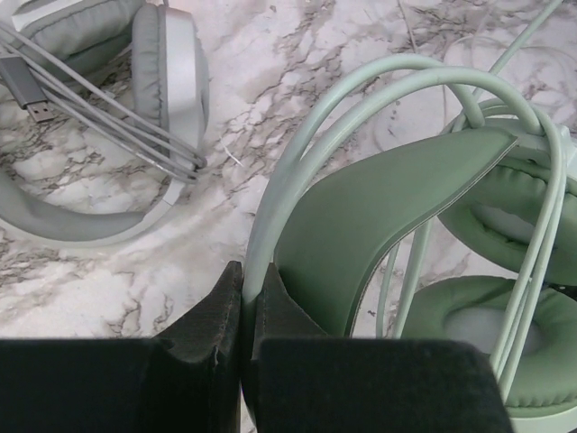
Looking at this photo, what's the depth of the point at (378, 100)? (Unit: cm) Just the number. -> 12.1
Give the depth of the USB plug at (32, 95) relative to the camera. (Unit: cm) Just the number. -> 24.0
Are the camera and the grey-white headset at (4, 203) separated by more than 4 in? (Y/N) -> Y
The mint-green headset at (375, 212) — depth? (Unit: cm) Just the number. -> 13.2
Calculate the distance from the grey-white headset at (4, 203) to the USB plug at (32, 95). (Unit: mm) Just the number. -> 86
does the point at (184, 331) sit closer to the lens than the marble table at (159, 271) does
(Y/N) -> Y
